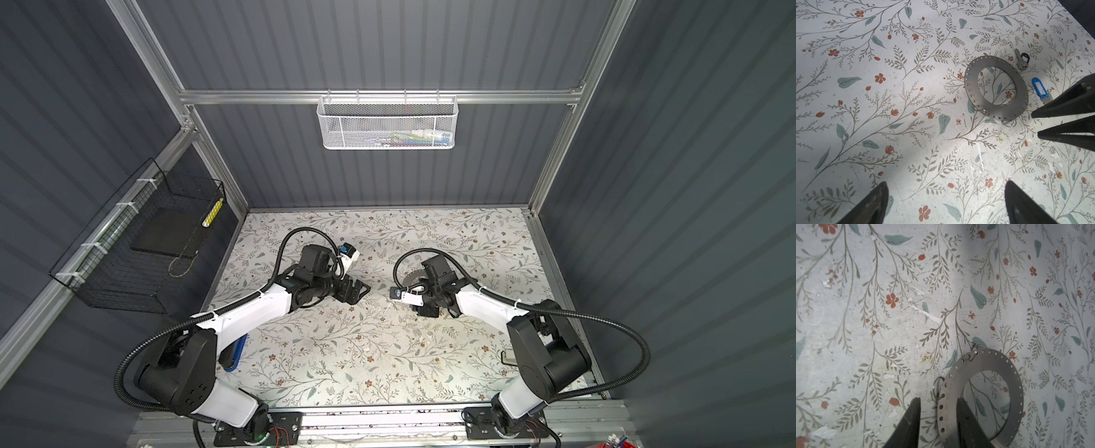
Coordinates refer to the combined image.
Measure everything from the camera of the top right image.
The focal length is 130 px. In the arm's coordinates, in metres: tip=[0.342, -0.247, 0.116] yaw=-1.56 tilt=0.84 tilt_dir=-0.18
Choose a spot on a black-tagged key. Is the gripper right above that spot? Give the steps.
Black-tagged key: at (1021, 60)
Where the gripper would land: (930, 178)
Gap right in the image ~ 0.199 m
Gap up in the image ~ 0.226 m
Image right, in the arm's axes = (cos(yaw), sin(yaw)) = (cos(-1.56), sin(-1.56)) = (0.011, -1.000)
Image up, in the arm's axes = (-sin(yaw), cos(yaw)) = (1.000, 0.011)
Move = gap right * image right + gap up * image up = 0.199 * (0.011, -1.000) + 0.226 * (1.000, 0.011) = (0.228, -0.197) m
Goal = tip + move = (0.342, -0.247) + (0.228, -0.197) = (0.570, -0.444) m
Distance to move = sqrt(0.228**2 + (-0.197)**2) = 0.301 m
Lined up (within 0.02 m)? 0.301 >= 0.02, so no
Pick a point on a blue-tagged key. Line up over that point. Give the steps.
Blue-tagged key: at (1039, 87)
Where the gripper would land: (930, 178)
Gap right in the image ~ 0.234 m
Gap up in the image ~ 0.164 m
Image right, in the arm's axes = (cos(yaw), sin(yaw)) = (cos(-1.56), sin(-1.56)) = (0.011, -1.000)
Image up, in the arm's axes = (-sin(yaw), cos(yaw)) = (1.000, 0.011)
Move = gap right * image right + gap up * image up = 0.234 * (0.011, -1.000) + 0.164 * (1.000, 0.011) = (0.167, -0.232) m
Goal = tip + move = (0.342, -0.247) + (0.167, -0.232) = (0.509, -0.479) m
Distance to move = sqrt(0.167**2 + (-0.232)**2) = 0.286 m
Lined up already (within 0.02 m)? 0.286 >= 0.02, so no
